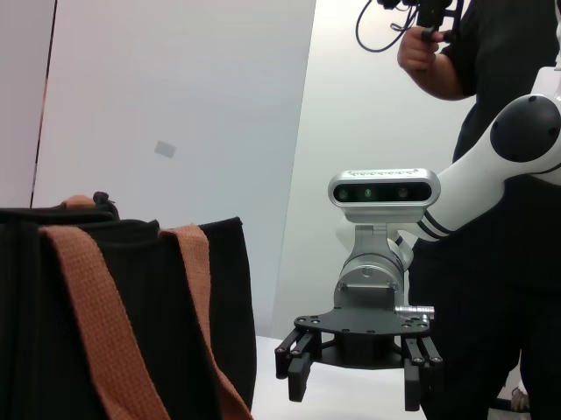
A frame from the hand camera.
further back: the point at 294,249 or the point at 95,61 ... point at 294,249
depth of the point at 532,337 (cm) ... 83.7
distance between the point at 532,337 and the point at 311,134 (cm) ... 120.6
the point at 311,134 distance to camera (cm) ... 191.2
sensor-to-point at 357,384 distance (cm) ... 68.4
